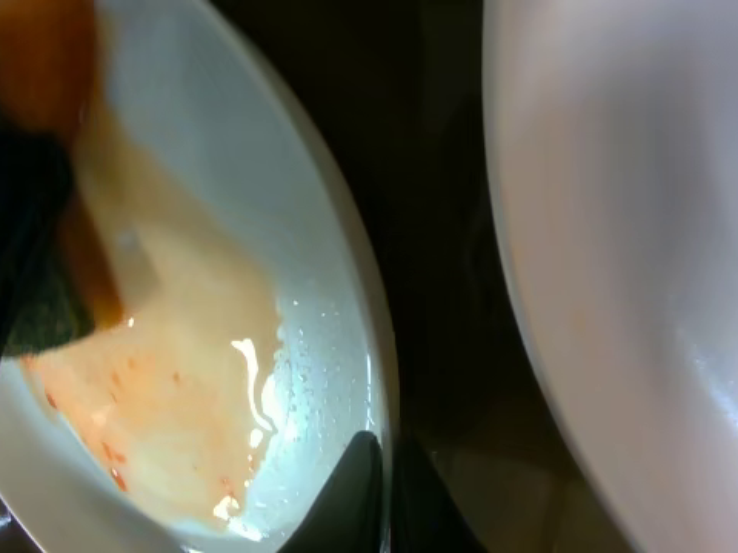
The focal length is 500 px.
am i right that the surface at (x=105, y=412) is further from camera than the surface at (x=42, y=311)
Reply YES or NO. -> YES
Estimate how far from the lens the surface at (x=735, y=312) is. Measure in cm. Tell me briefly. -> It's roughly 6.3 centimetres from the lens.
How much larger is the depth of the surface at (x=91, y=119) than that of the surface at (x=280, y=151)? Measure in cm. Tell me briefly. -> I'd say 2.6 centimetres.
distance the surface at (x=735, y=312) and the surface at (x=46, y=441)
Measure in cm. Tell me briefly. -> Just about 21.3 centimetres.
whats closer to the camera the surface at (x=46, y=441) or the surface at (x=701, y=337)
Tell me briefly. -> The surface at (x=701, y=337), by the look of it.
